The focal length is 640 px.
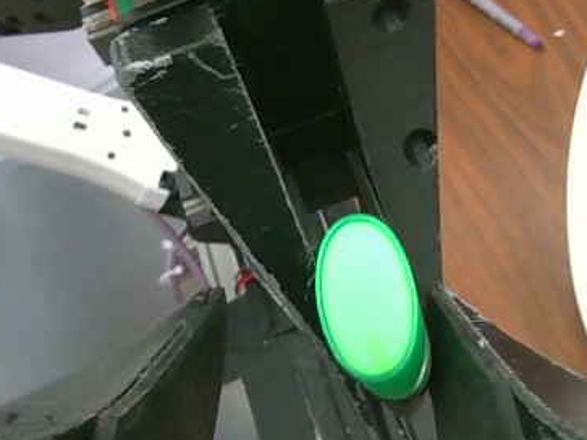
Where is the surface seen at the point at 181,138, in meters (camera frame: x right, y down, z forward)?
(-0.022, -0.016, 0.130)

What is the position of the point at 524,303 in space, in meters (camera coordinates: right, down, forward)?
(0.170, 0.061, 0.457)

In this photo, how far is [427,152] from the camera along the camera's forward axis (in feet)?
0.472

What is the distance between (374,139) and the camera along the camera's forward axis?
13.8cm

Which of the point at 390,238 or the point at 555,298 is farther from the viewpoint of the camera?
the point at 555,298

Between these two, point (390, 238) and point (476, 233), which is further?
point (476, 233)

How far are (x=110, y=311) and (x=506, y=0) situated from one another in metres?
0.463

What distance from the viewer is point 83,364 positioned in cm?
60.5

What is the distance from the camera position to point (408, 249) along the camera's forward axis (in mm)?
148

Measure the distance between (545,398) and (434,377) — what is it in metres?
0.052

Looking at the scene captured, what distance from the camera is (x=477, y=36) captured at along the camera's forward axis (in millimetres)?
554

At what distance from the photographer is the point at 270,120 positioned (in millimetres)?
159

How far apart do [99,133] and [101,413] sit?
1.217ft

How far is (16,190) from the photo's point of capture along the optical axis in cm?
73.9

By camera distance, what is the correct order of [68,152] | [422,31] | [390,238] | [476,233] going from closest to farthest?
[390,238] → [422,31] → [68,152] → [476,233]

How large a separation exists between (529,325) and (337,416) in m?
0.159

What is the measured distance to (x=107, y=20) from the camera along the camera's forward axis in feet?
0.418

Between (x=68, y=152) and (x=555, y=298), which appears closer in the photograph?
(x=68, y=152)

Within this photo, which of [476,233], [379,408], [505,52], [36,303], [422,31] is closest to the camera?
[422,31]

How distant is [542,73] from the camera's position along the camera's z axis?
51.5cm

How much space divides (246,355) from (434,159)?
1.364ft

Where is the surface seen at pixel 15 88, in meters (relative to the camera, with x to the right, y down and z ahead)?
(-0.175, -0.083, 0.410)
